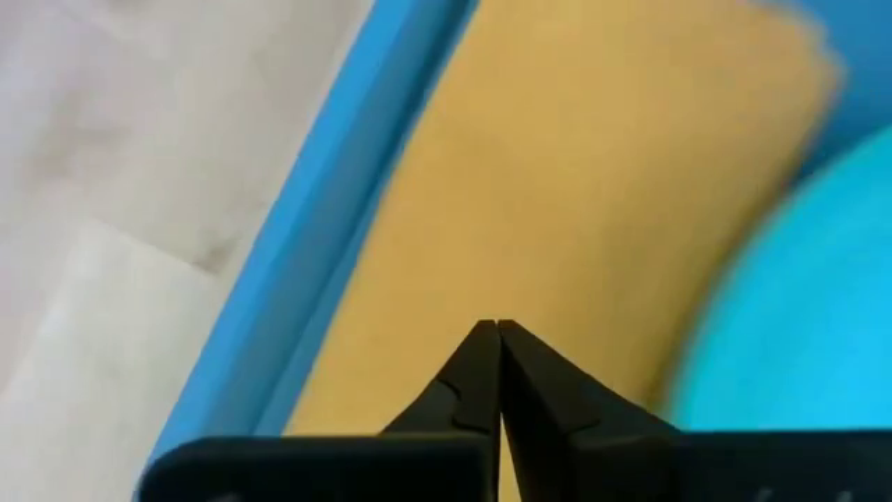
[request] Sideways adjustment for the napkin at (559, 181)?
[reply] Roughly 26 mm to the right for the napkin at (559, 181).
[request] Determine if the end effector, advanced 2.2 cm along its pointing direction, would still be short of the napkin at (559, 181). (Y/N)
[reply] Y
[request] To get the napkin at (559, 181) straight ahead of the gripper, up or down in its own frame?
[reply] For pointing at the napkin at (559, 181), the required vertical shift in gripper coordinates is up.
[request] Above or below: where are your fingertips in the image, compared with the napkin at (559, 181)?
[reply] The fingertips appear below the napkin at (559, 181) in the image.
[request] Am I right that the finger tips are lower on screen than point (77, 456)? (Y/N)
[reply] N.
